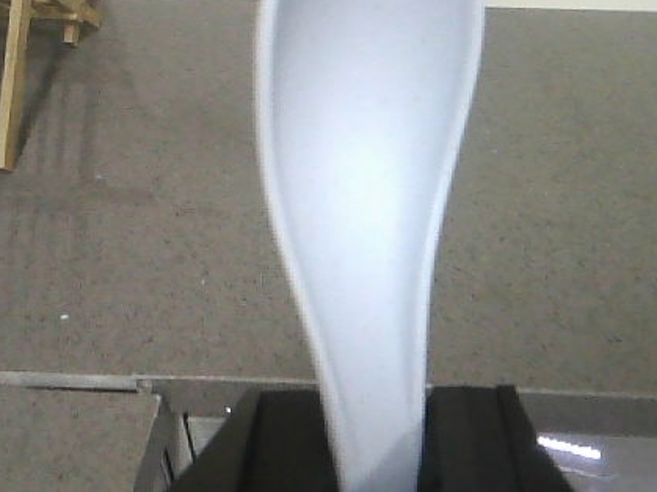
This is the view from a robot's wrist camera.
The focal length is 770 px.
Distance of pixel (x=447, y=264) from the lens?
24.7 in

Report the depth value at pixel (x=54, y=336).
22.8 in

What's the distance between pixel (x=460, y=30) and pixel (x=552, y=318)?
19.5 in

